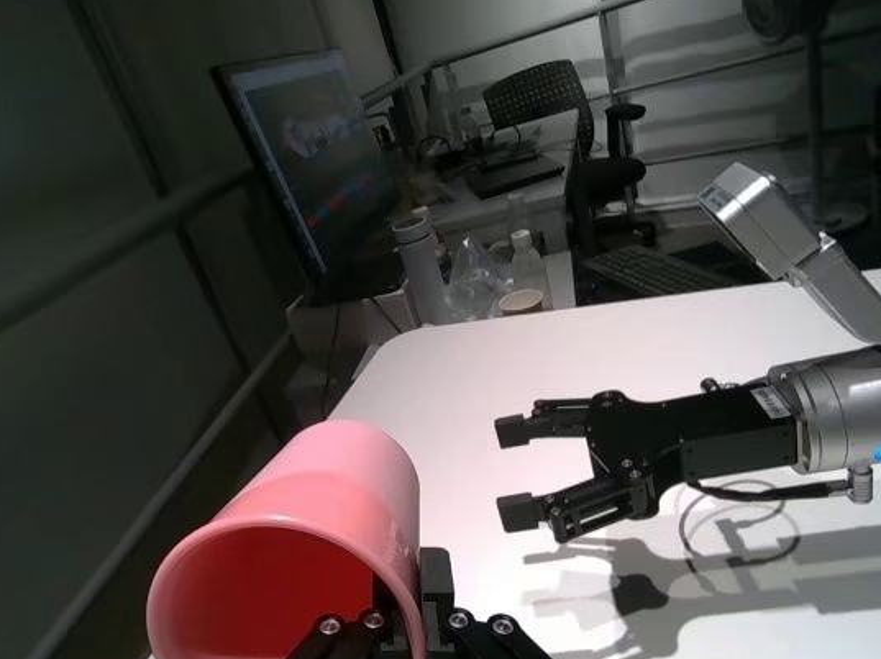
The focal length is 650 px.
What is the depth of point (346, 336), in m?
1.29
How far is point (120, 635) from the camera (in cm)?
105.6
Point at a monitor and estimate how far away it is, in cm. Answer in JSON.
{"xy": [296, 109], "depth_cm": 114.4}
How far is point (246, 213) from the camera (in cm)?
133.7
